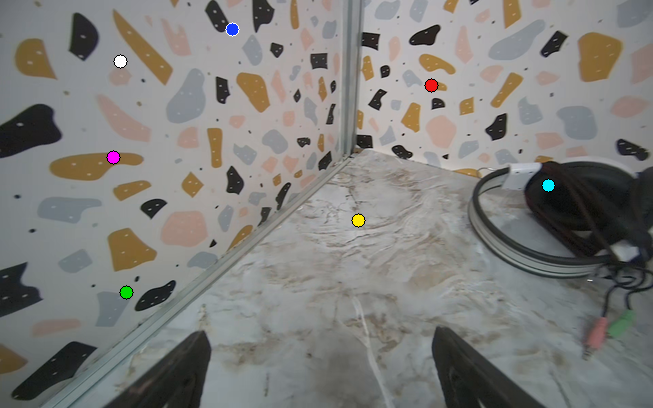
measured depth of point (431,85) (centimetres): 43.5
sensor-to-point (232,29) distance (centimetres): 28.6
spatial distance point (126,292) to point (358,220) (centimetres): 31.0
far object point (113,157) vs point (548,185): point (548,185)
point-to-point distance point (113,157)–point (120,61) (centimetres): 8.4
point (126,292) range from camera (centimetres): 27.2
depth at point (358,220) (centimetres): 35.5
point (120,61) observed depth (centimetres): 21.3
